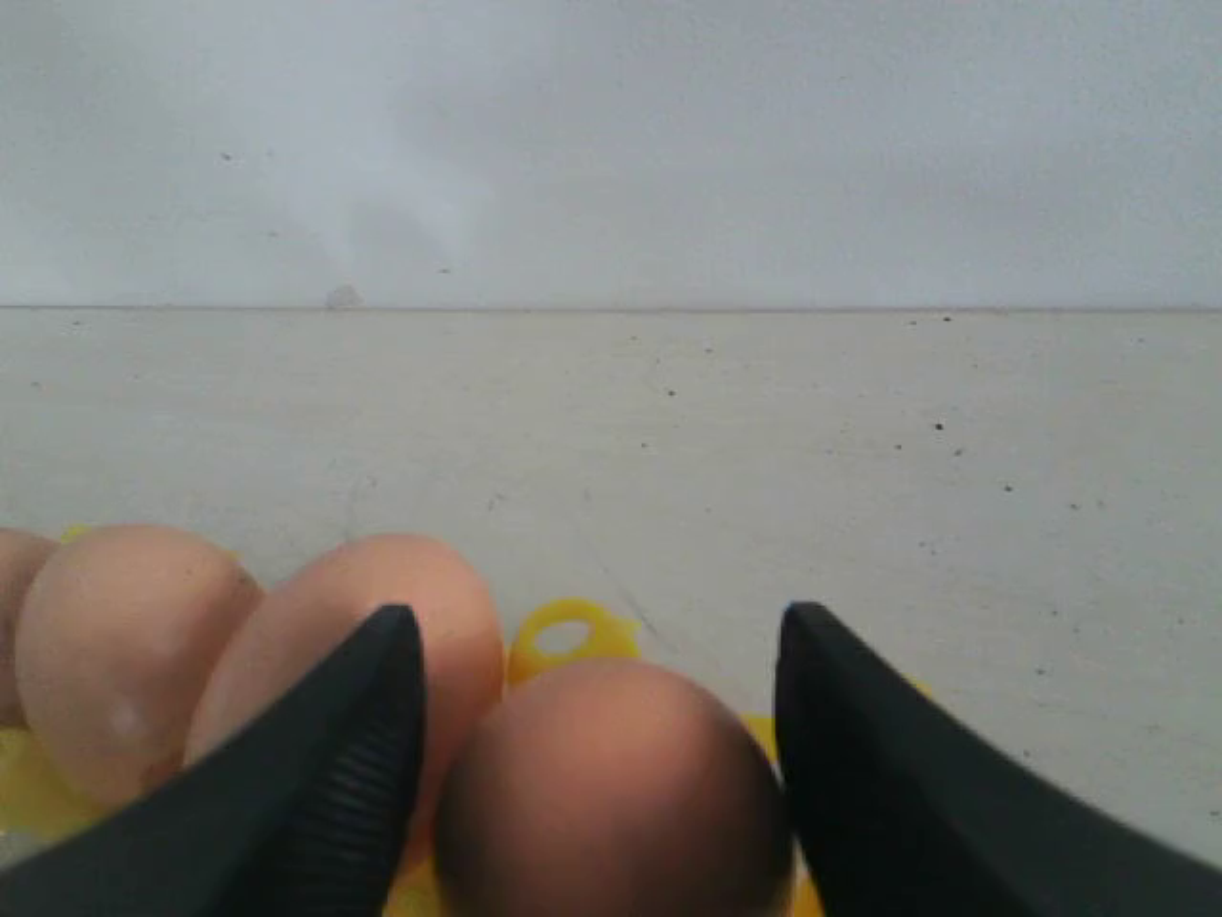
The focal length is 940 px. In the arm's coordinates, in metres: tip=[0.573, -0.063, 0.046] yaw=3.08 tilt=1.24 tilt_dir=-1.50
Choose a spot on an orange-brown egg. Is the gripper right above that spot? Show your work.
Orange-brown egg: at (308, 616)
Where the gripper would land: (603, 669)
Offset right in the image ≈ -0.041 m
Offset up in the image ≈ 0.013 m
Image right, in the arm's axes = (cos(yaw), sin(yaw)) = (cos(3.08), sin(3.08)) = (-0.998, 0.062)
Image up, in the arm's axes = (-sin(yaw), cos(yaw)) = (-0.062, -0.998)
Move = offset right · image right + offset up · image up = -0.041 · (-0.998, 0.062) + 0.013 · (-0.062, -0.998) = (0.040, -0.016) m
Target = tip + move = (0.573, -0.063) + (0.040, -0.016) = (0.613, -0.079) m
Distance to move = √(0.040² + (-0.016)²) = 0.043 m
Lined up (within 0.02 m)? 0.043 ≥ 0.02, so no
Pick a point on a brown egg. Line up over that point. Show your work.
Brown egg: at (613, 791)
Where the gripper would land: (603, 669)
Offset right in the image ≈ 0.004 m
Offset up in the image ≈ -0.023 m
Image right, in the arm's axes = (cos(yaw), sin(yaw)) = (cos(3.08), sin(3.08)) = (-0.998, 0.062)
Image up, in the arm's axes = (-sin(yaw), cos(yaw)) = (-0.062, -0.998)
Move = offset right · image right + offset up · image up = 0.004 · (-0.998, 0.062) + (-0.023) · (-0.062, -0.998) = (-0.003, 0.023) m
Target = tip + move = (0.573, -0.063) + (-0.003, 0.023) = (0.570, -0.040) m
Distance to move = √((-0.003)² + 0.023²) = 0.023 m
Lined up before moving (within 0.02 m)? 0.023 ≥ 0.02, so no
